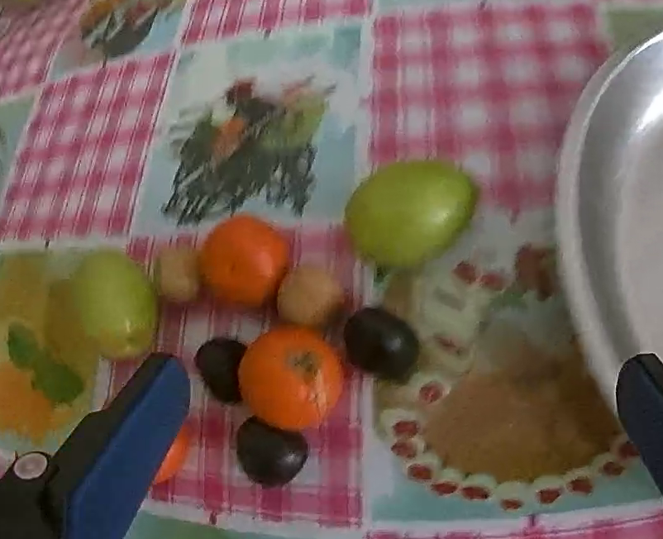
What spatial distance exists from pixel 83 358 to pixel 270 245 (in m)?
0.121

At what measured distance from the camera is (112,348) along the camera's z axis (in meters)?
0.198

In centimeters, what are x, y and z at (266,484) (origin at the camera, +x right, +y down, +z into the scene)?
(-2.6, 8.0, 17.8)

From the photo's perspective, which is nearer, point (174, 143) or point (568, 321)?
point (568, 321)

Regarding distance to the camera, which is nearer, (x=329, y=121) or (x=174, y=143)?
(x=329, y=121)

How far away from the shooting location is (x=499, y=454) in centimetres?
16.9

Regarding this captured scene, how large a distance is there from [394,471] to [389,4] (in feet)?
0.767

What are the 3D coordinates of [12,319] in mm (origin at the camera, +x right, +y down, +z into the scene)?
(-185, 33, 251)

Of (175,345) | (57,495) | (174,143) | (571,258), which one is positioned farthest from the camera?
(174,143)

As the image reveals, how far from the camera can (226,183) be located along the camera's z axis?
24.0 cm

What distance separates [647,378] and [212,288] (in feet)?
0.518

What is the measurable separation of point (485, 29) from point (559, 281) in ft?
0.453

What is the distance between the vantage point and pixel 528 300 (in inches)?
7.25

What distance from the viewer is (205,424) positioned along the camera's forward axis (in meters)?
0.202

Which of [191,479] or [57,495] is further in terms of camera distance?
[191,479]

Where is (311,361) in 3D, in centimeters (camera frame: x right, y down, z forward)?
(-0.7, 3.1, 16.9)

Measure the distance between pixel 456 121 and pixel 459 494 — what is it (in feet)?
0.520

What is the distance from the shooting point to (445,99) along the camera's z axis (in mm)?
223

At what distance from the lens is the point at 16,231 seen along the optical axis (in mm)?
272

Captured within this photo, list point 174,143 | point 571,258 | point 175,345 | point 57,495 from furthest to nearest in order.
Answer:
point 174,143 > point 175,345 > point 571,258 > point 57,495

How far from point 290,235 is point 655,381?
0.539ft

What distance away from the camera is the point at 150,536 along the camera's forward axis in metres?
0.191

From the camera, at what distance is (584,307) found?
146mm
